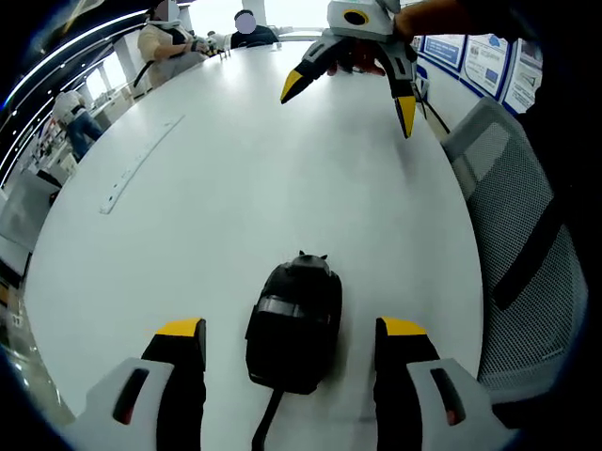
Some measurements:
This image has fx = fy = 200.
(1) What is the depth value of the tape measure at (294,321)?
Solution: 3.3 in
(2) Estimate depth: the spot at (267,168).
Solution: 10.2 in
(3) What is the depth value of the spot at (361,120)?
Solution: 12.6 in
(4) closer to camera: the spot at (220,110) or the spot at (281,163)?
Solution: the spot at (281,163)
